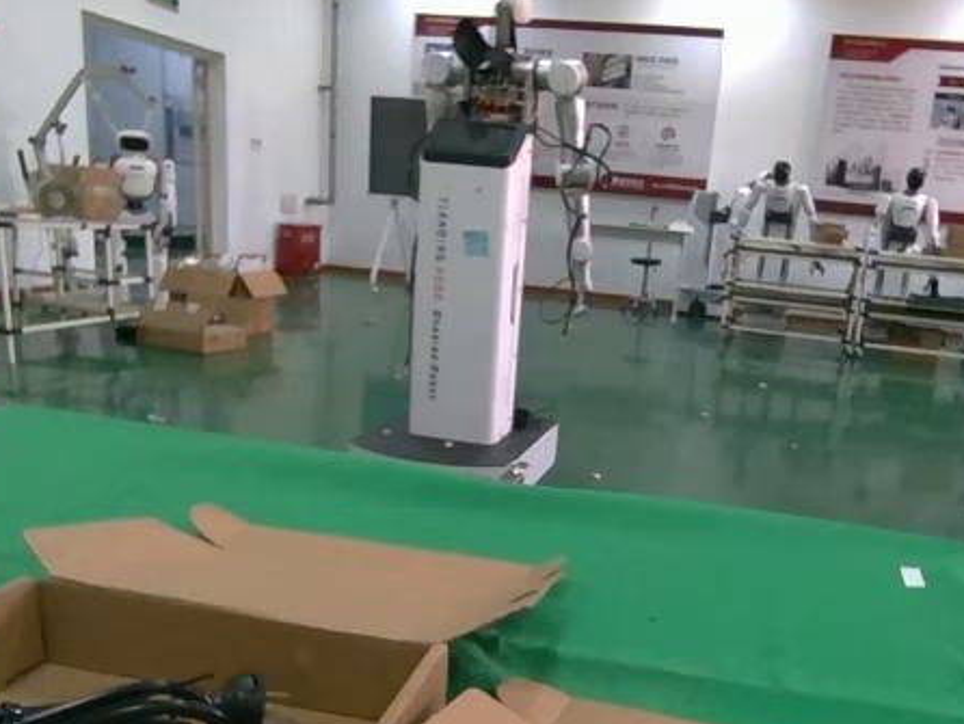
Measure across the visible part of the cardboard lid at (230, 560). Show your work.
True span ≈ 32.5 cm
Edges: (32, 530), (525, 607)
Span in the image = √((525 - 32)² + (607 - 530)²) = 499 px
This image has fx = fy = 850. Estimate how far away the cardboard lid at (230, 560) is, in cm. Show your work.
Depth = focal length × true span / span in the image = 850 × 32.5 / 499 = 55.4 cm
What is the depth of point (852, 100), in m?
6.15
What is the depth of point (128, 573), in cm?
52.0
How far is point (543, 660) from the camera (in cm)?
53.2
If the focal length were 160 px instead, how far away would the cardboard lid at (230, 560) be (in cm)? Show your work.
Depth = focal length × true span / span in the image = 160 × 32.5 / 499 = 10.4 cm
